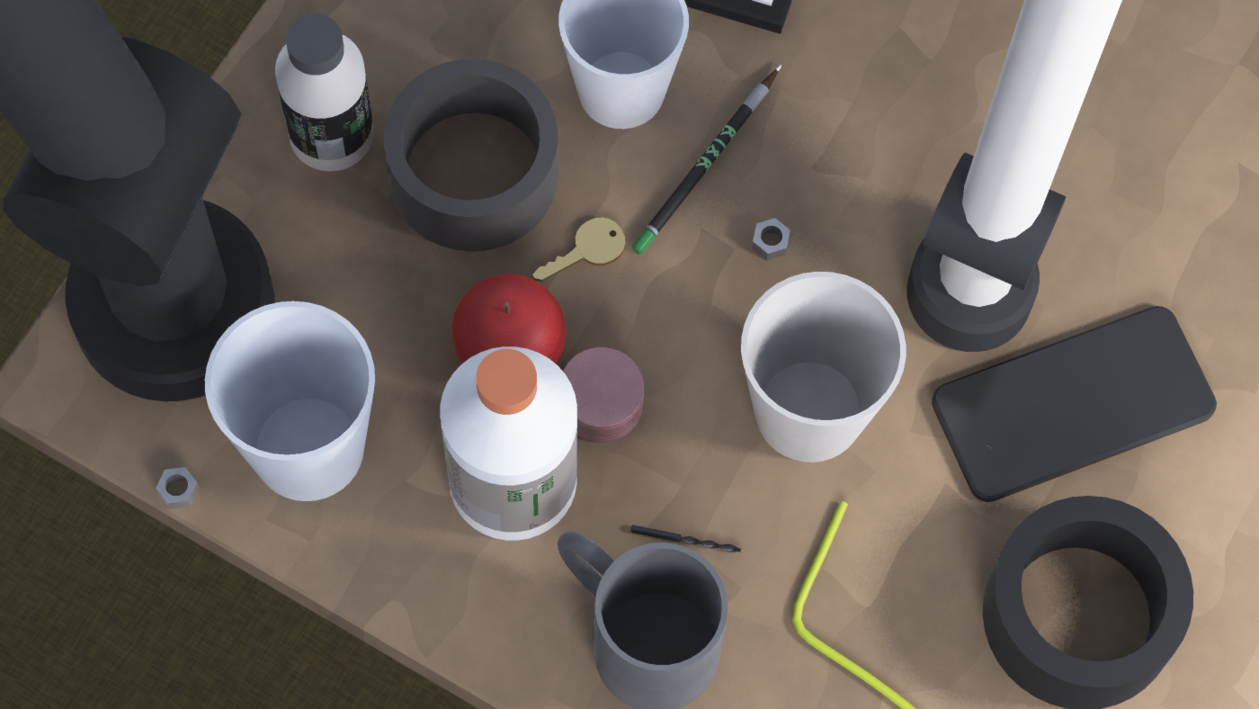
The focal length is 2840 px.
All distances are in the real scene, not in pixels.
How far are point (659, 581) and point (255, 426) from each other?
236mm

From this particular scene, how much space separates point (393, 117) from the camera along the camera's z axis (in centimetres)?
156.3

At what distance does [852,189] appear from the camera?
5.268ft

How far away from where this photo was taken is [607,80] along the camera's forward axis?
1539 millimetres

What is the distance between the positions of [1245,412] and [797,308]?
0.861 ft

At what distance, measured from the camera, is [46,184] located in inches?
52.86

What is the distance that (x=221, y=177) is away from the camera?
1601 mm

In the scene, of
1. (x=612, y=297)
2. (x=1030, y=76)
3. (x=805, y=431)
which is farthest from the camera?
(x=612, y=297)

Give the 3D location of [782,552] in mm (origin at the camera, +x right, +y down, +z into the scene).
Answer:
(83, 107, 1528)

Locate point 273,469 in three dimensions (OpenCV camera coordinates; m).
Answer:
(-0.183, 0.059, 1.456)

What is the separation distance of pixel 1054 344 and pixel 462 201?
0.335 metres

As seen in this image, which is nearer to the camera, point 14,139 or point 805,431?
point 805,431

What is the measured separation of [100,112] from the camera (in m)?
1.301

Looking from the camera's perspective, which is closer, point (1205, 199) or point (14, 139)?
point (1205, 199)

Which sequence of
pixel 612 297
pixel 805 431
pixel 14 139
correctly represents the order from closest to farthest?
pixel 805 431
pixel 612 297
pixel 14 139

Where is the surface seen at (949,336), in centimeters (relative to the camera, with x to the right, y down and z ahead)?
(17.5, -1.0, 155.3)

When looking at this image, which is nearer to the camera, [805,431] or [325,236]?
[805,431]

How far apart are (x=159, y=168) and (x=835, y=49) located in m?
0.453

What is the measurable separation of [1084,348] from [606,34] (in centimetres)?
32.2

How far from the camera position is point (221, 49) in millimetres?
2396

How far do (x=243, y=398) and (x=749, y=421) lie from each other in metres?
0.276

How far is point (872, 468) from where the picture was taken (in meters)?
1.546

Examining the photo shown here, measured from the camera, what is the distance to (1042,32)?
1275 mm
